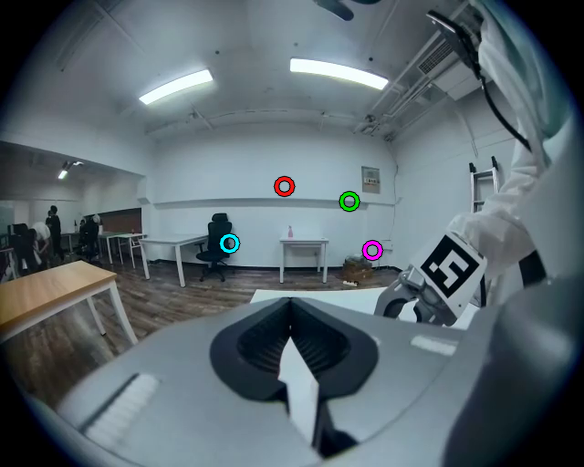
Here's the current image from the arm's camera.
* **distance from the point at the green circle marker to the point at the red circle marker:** 1.2m
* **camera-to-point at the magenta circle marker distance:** 2.5m
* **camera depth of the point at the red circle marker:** 2.3m
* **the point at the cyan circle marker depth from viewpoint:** 2.3m
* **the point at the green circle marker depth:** 2.3m
